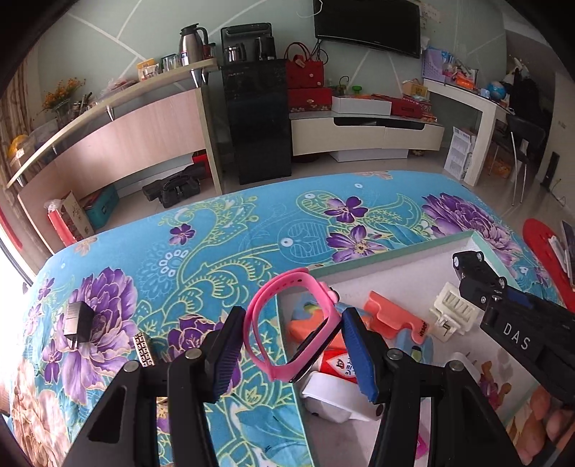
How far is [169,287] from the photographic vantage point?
0.239 metres

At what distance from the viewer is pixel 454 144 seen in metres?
1.222

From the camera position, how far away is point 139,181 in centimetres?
129.2

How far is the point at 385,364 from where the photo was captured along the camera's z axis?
70 mm

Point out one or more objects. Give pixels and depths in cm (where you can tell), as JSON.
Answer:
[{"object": "pink watch band", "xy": [287, 323]}, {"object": "floral cloth", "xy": [223, 251], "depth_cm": 27.3}, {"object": "car", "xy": [474, 272], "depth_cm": 14.6}, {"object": "white tray", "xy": [392, 253], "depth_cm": 22.9}, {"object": "patterned black-and-gold stick", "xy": [143, 356], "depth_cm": 16.4}, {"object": "black charger", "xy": [77, 325]}]

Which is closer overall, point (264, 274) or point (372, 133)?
point (264, 274)

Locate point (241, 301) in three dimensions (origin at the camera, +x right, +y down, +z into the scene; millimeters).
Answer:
(-54, 52, 229)

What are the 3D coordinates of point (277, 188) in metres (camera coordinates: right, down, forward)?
(-0.023, -0.111, 0.363)

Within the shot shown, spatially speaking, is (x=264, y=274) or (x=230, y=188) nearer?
(x=264, y=274)

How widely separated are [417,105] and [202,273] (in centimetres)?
188.6

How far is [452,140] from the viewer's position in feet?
4.018

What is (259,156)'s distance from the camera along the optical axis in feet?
3.763

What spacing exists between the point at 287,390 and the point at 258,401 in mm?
27

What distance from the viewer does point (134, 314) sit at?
213 millimetres

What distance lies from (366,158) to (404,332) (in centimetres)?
151.4

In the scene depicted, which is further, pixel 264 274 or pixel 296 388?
pixel 264 274

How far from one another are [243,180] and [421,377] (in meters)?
1.293

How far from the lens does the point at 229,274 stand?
25.1 centimetres
